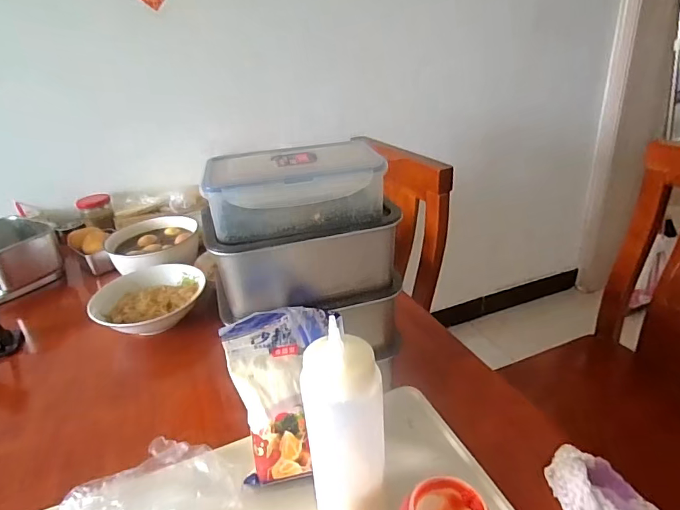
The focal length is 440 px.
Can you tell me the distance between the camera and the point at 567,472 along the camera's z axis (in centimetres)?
45.8

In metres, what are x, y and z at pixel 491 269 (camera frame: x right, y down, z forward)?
(0.701, 0.064, 2.080)

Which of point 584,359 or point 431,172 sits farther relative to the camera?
point 584,359

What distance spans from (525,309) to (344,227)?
6.032 ft

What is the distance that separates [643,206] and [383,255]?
0.848 meters

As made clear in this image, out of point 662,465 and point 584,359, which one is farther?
point 584,359

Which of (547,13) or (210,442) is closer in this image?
(210,442)

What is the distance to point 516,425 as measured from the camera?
54.6 centimetres

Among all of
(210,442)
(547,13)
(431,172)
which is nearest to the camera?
(210,442)

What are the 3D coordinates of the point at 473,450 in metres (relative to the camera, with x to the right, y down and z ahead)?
(0.154, 0.226, 0.523)

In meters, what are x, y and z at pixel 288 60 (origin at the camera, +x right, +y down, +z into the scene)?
(-0.198, -0.744, 1.665)

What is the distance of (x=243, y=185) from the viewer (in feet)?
1.428

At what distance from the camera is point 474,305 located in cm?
204.4

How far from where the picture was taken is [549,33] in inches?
71.94

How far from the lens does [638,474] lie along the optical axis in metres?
1.086

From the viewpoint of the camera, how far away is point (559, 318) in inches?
77.75

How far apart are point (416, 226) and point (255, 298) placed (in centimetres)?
66.8

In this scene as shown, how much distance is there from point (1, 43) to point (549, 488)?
1788 mm

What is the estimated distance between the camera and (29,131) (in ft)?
4.312

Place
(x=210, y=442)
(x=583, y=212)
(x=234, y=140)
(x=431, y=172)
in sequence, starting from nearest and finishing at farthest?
(x=210, y=442)
(x=431, y=172)
(x=234, y=140)
(x=583, y=212)

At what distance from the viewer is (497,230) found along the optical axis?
2.121m

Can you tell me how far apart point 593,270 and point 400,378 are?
71.72 inches

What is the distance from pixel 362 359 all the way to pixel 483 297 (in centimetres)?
180.6
